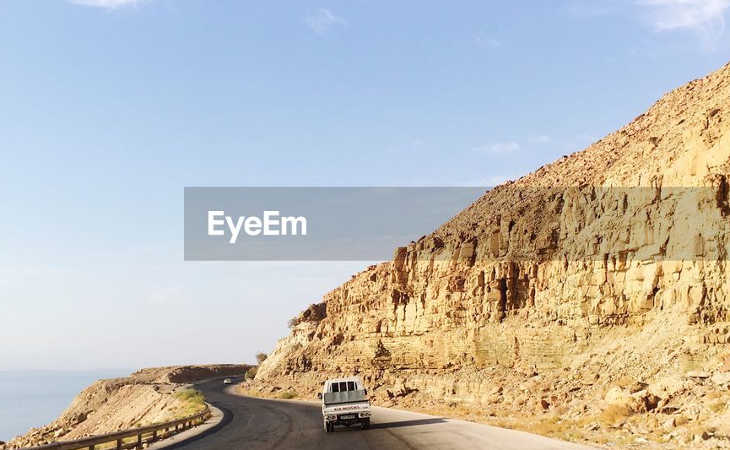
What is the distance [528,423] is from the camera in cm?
2781

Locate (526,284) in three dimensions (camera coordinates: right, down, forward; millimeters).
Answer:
(11583, 4255, 46442)

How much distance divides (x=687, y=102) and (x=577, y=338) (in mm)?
22966

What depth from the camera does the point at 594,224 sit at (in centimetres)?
4092

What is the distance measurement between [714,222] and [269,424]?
23.2m

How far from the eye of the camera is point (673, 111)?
4952 centimetres

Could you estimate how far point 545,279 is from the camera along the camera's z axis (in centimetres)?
4443

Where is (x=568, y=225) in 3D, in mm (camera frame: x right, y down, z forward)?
(13936, 2, 44345)

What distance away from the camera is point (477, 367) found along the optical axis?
153ft

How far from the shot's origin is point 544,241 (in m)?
46.2

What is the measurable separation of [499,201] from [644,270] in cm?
2858

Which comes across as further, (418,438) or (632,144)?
(632,144)

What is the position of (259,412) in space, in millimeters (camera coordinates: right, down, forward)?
(-6947, 12319, 41905)

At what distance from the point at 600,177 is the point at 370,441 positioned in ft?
104

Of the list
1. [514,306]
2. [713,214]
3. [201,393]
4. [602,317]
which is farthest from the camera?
[201,393]

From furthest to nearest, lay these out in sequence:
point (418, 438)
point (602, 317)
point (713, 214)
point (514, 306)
point (514, 306)
point (602, 317)
point (713, 214)
point (418, 438)

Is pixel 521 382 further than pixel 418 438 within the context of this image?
Yes

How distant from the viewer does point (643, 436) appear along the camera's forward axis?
19.5 metres

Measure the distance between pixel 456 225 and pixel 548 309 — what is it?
76.6 ft

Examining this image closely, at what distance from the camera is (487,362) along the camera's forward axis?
46.2m

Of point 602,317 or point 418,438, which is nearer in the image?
point 418,438

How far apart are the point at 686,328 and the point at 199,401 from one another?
38.5 meters

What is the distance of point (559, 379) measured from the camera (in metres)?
35.3
